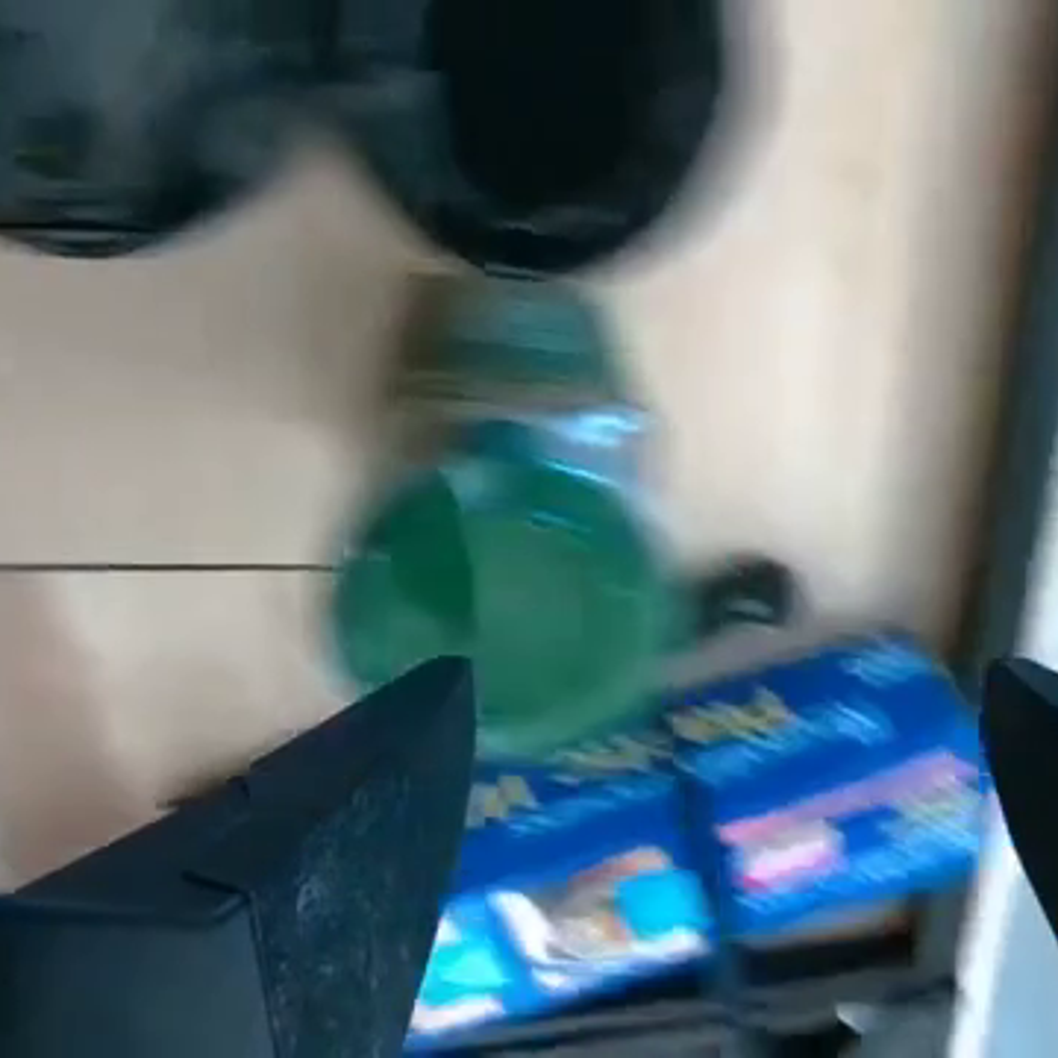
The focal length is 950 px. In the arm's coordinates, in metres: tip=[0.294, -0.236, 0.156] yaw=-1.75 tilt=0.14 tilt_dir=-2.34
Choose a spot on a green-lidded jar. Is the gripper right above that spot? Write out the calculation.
Green-lidded jar: at (504, 589)
Where the gripper would land: (610, 344)
Offset right in the picture ≈ -0.026 m
Offset up in the picture ≈ 0.009 m (measured parallel to the ground, though from here the point appears below the landing spot)
Picture right, in the arm's axes = (cos(yaw), sin(yaw)) = (cos(-1.75), sin(-1.75)) = (-0.178, -0.984)
Picture up, in the arm's axes = (-sin(yaw), cos(yaw)) = (0.984, -0.178)
Move = offset right * picture right + offset up * picture up = -0.026 * (-0.178, -0.984) + 0.009 * (0.984, -0.178) = (0.013, 0.024) m
New position = tip + move = (0.294, -0.236) + (0.013, 0.024) = (0.307, -0.212) m
Length of the move = sqrt(0.013^2 + 0.024^2) = 0.027 m
Lined up (within 0.02 m)? 0.027 >= 0.02, so no
